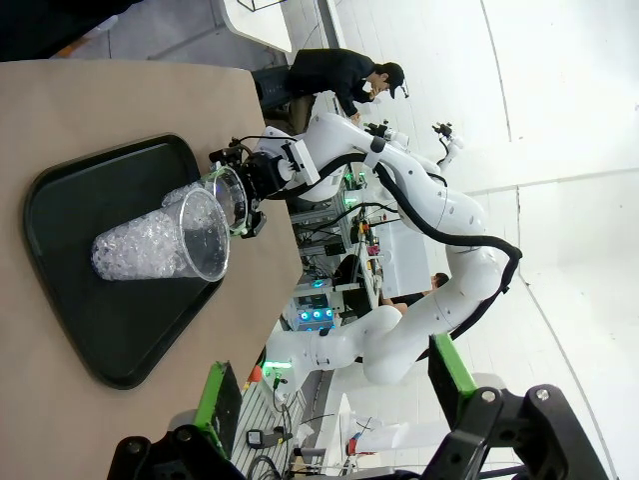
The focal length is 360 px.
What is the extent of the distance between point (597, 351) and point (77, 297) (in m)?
3.492

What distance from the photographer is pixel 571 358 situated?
2556 millimetres

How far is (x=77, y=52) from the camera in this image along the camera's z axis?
3.559ft

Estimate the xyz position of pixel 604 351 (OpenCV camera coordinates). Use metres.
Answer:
(2.428, 0.809, 2.424)

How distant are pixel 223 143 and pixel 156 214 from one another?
1.330ft

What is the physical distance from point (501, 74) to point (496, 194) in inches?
52.62

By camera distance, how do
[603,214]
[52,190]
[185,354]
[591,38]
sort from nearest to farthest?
[52,190], [185,354], [591,38], [603,214]

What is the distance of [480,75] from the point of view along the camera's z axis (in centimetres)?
317.6

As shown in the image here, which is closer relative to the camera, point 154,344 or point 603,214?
point 154,344

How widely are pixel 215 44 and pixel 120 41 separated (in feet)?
3.434

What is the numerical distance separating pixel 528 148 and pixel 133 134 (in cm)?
392.7

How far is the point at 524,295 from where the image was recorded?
3.619 meters

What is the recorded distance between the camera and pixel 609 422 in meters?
1.829

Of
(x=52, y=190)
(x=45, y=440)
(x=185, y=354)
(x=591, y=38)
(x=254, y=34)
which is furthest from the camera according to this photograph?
(x=591, y=38)

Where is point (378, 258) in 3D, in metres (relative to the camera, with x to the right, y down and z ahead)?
(0.406, -0.004, 2.825)

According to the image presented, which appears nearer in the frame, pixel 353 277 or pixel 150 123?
pixel 150 123

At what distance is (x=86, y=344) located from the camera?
0.329m

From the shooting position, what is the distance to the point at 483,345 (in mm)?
3197

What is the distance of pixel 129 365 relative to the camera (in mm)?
388

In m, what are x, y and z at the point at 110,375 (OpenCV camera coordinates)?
(-0.257, 0.137, 0.357)

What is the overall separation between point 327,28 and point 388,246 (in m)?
2.058

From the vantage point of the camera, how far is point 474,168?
3.601m

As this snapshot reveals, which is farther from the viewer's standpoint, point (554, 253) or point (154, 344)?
point (554, 253)
